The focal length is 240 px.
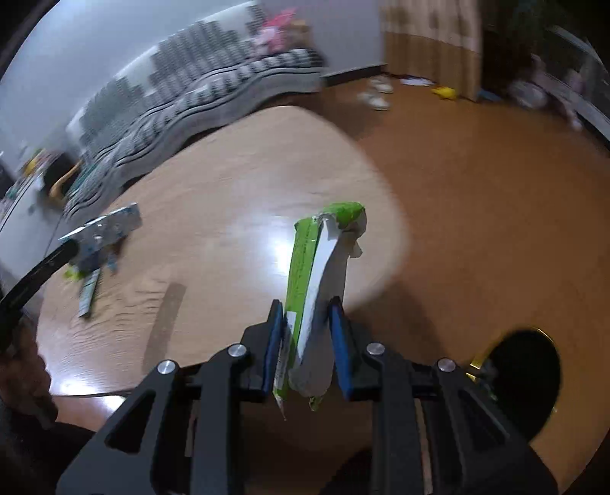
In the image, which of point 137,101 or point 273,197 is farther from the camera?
point 137,101

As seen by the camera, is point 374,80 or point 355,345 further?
point 374,80

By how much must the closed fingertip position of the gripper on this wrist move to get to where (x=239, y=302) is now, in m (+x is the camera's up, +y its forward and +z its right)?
(-0.017, 0.098, -0.069)

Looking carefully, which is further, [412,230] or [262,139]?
[412,230]

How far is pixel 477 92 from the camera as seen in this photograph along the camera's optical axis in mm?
1004

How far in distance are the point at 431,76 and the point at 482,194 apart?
1.303m

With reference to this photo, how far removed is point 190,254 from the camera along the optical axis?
0.286 m

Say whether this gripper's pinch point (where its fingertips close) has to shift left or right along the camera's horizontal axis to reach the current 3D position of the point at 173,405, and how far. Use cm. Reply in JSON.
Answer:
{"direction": "left", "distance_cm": 4.0}

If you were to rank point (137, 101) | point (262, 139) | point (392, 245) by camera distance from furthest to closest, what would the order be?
point (137, 101) → point (262, 139) → point (392, 245)

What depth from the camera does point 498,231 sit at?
609mm

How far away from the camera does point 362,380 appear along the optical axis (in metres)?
0.063

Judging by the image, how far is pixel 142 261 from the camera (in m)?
0.313

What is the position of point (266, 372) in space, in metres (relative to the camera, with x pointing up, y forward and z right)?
(-0.041, 0.069, -0.013)

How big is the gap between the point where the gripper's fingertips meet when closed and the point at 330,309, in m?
0.026

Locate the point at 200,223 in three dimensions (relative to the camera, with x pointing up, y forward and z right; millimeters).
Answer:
(38, 314, -154)

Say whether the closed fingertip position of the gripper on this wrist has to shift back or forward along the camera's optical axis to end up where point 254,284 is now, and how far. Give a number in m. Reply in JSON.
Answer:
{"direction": "forward", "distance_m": 0.105}

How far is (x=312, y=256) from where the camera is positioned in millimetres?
114

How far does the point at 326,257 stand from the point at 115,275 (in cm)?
41.7

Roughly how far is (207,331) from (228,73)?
116.4cm

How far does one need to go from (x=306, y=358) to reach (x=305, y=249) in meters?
0.053

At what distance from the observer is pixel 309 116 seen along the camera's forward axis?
41.1 centimetres

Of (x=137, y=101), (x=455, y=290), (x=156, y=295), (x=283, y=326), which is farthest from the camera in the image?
(x=137, y=101)

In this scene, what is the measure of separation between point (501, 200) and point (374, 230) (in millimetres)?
834

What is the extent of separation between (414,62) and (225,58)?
4.665 feet

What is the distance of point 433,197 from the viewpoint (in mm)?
754

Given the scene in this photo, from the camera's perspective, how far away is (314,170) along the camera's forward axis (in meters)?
0.307

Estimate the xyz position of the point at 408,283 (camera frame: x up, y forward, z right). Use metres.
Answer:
(-0.097, 0.623, 0.293)
